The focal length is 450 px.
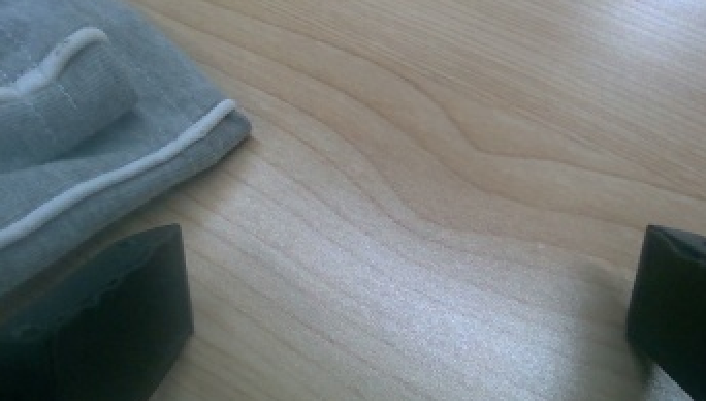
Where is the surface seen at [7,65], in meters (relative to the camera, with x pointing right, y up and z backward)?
(-0.067, 0.026, -0.089)

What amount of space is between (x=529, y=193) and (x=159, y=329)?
0.282 ft

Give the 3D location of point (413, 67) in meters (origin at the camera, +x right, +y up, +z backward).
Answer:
(0.018, 0.038, -0.129)

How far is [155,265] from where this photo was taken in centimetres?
7.4

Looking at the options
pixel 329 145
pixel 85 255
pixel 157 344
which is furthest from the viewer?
pixel 329 145

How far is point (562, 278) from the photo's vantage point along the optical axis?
98 mm

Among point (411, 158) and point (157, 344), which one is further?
point (411, 158)

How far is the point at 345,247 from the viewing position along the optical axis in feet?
0.34

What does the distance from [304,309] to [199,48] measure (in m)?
0.09

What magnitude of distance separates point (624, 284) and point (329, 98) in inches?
3.39

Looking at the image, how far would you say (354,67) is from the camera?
0.13m

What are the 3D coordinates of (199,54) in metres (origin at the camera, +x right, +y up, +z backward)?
(-0.045, 0.042, -0.133)

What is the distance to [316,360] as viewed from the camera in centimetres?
9.2

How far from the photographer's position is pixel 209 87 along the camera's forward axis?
11.2 cm

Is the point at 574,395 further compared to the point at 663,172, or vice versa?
the point at 663,172

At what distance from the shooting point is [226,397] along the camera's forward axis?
0.09 metres

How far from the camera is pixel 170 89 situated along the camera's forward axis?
110 millimetres

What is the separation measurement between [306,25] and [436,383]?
0.351ft

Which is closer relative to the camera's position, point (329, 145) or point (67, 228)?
point (67, 228)

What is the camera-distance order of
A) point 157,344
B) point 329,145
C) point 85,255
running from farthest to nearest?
point 329,145
point 85,255
point 157,344

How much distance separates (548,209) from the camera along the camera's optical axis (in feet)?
0.35

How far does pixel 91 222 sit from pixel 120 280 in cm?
3.6

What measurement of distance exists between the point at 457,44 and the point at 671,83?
0.06 m
